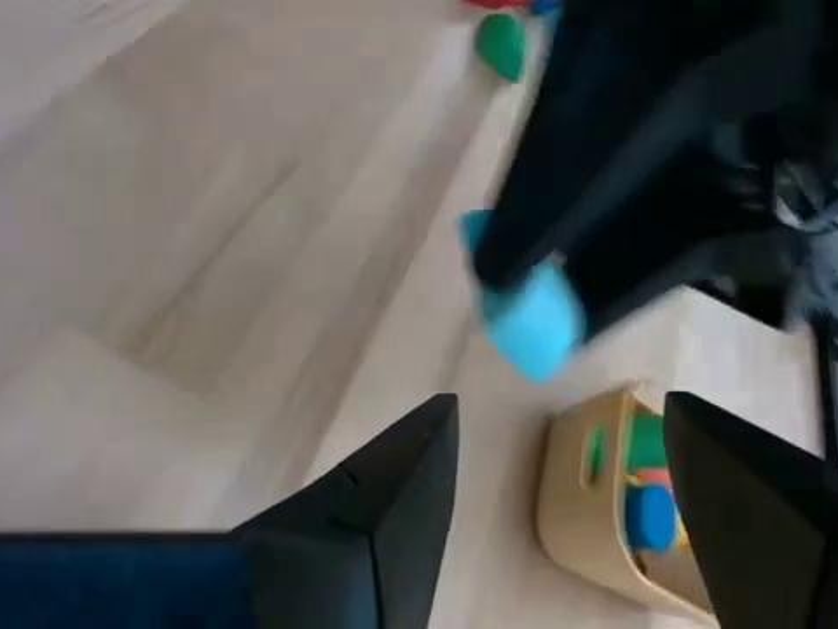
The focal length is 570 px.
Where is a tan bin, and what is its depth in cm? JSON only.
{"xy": [580, 526], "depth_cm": 25.9}
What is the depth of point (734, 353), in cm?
53.3
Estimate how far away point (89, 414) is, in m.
0.169
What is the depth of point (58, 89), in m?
0.187
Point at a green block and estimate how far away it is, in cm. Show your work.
Pixel: (500, 42)
Opposite edges: (477, 48), (524, 48)
Size in pixels = 524 - 477 = 47 px
Real size ≈ 3.2 cm
Distance from the camera = focal length · real size / size in pixels = 570 · 3.2 / 47 = 38.8 cm
